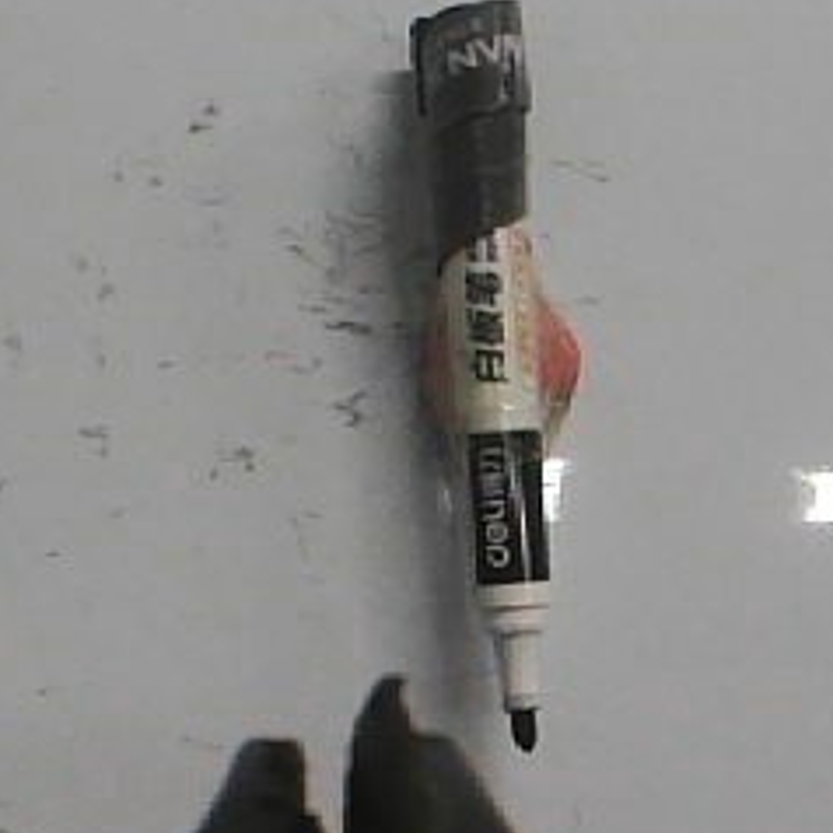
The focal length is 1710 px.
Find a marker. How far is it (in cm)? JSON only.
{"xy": [505, 351], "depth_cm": 31.1}
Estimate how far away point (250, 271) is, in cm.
33.8
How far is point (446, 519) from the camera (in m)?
0.334
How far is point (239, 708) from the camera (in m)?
0.330
